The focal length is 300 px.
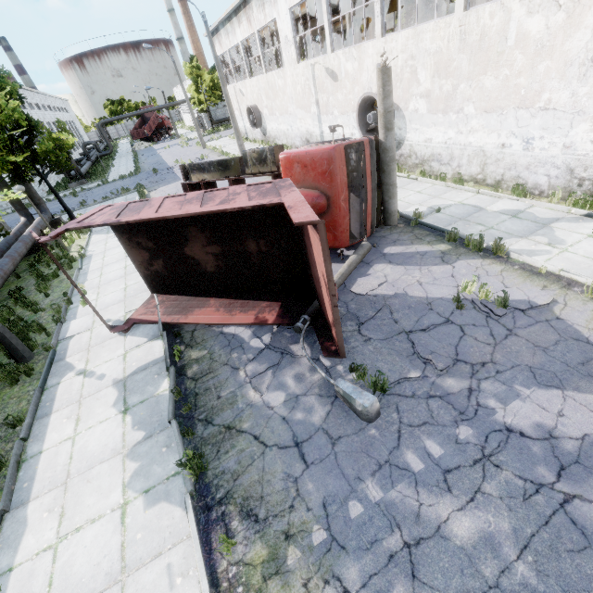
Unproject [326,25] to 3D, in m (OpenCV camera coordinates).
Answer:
(1.57, -14.11, 15.44)

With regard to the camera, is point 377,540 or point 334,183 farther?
point 334,183

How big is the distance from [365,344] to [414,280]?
259cm

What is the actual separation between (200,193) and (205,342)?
3.66 metres

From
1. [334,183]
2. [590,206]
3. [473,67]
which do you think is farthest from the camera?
[473,67]

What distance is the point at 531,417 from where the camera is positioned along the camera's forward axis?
460cm

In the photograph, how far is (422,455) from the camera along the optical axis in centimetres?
448

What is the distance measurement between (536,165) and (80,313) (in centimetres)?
1597

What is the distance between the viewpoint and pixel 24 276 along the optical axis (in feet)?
45.9

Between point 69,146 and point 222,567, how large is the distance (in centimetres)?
2209

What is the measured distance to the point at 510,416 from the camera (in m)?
4.67

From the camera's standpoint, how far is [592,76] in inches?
305

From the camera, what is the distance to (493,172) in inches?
434

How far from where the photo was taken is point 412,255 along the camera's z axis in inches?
346

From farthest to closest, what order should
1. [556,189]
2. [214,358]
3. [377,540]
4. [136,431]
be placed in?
[556,189] → [214,358] → [136,431] → [377,540]

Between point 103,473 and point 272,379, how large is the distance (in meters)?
3.40

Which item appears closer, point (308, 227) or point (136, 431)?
point (308, 227)

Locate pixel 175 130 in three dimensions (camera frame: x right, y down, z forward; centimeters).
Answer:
(-2159, -2969, 5294)

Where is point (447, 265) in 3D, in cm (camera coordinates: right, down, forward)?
(411, -84, 805)

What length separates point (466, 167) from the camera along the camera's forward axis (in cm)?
1188

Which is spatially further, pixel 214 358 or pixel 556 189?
pixel 556 189

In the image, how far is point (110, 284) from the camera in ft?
37.3

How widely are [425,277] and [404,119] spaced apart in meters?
9.64
